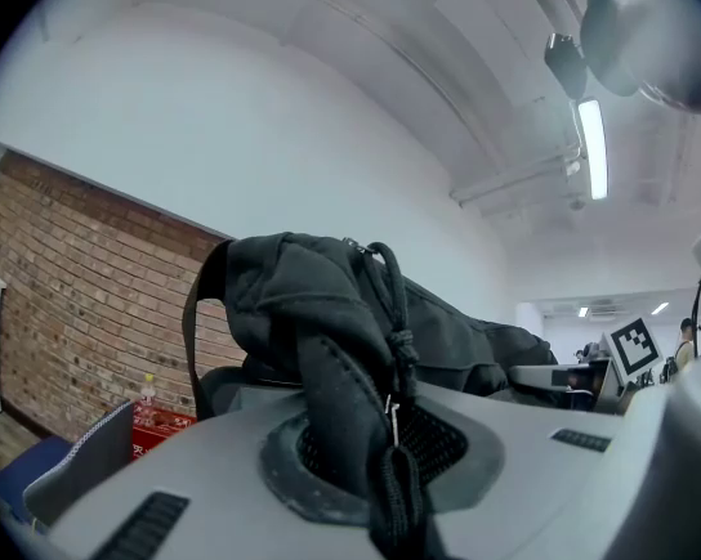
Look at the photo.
* **range delta the spot at pixel 527,252 minus the spot at pixel 441,156 (feet):** 2.1
* **range to the spot at pixel 293,158 (feet):** 3.2
* **the spot at pixel 411,258 distance to camera (feet):** 4.5
* **front-most of the spot at pixel 288,134, the spot at pixel 521,219:** spot at pixel 288,134
